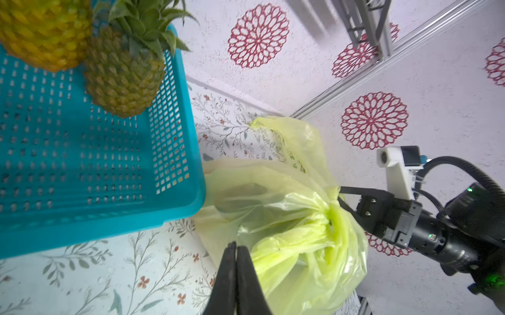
What's the along-axis gap between the gripper tips and the pineapple crown? In inches, please.
6.8
How far is the teal basket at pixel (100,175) beyond where the jaws currently end, along the gripper axis? In inches, please.
5.9
Before grasping the pineapple crown, what lateral and vertical alignment move is needed? In inches, please. Count right and down as positive.
-4.3, -5.0
The teal basket sideways from the fingers: how far? In inches, please. Positive means right.
-7.8
